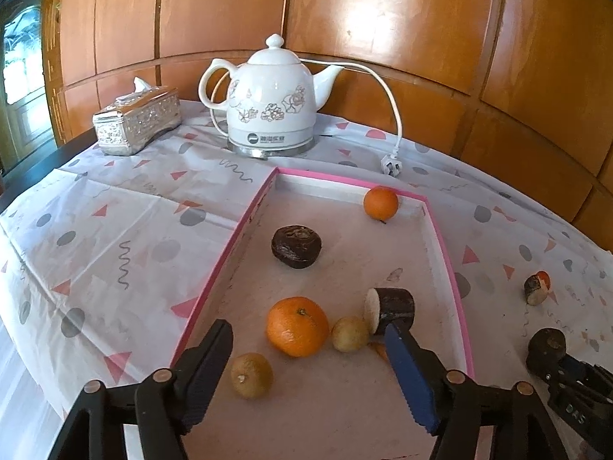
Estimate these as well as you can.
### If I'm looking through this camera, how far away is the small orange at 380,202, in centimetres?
About 26.8 centimetres from the camera.

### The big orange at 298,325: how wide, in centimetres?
About 4.1 centimetres.

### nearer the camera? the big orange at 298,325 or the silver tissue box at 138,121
The big orange, it seems.

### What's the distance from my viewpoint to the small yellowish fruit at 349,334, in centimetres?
Close to 16.2 centimetres.

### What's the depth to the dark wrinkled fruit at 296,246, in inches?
The dark wrinkled fruit at 296,246 sits about 8.4 inches away.

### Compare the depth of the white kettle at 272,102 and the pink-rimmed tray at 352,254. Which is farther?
Looks like the white kettle.

